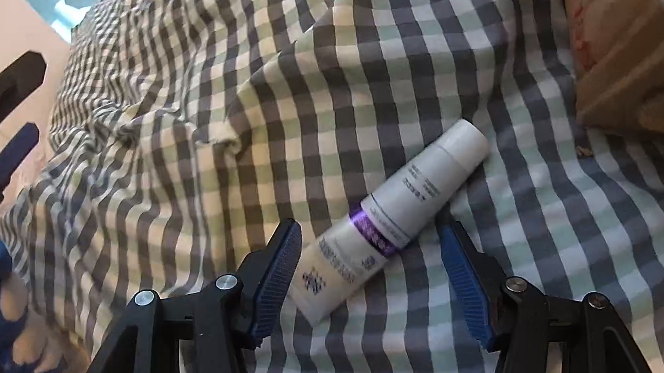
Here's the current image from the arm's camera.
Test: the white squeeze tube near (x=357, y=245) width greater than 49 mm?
no
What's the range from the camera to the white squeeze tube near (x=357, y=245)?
102 mm
